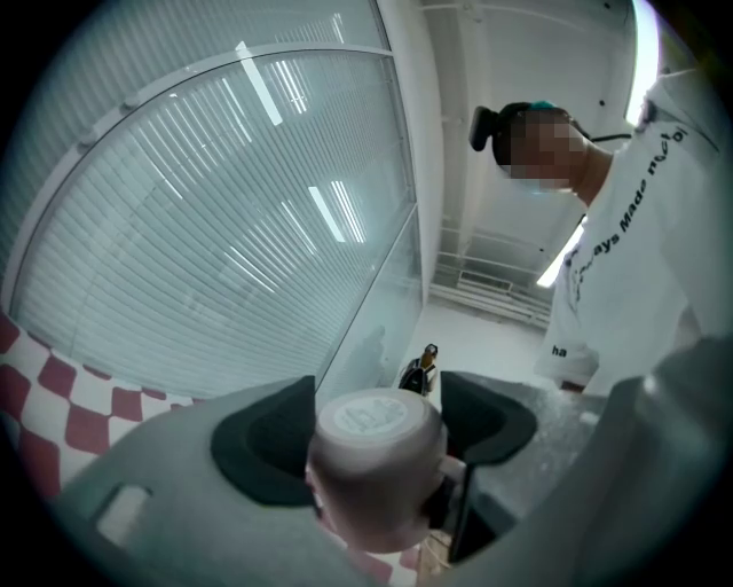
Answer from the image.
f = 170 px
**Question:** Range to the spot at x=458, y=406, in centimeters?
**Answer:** Around 6.6 cm.

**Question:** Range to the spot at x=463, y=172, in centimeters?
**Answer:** Around 205.7 cm.

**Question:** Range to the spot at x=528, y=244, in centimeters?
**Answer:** Around 227.8 cm.

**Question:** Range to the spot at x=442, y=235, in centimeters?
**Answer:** Around 308.5 cm.

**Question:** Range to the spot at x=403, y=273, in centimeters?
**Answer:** Around 172.7 cm.

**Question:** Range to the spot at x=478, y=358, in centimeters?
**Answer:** Around 300.4 cm.

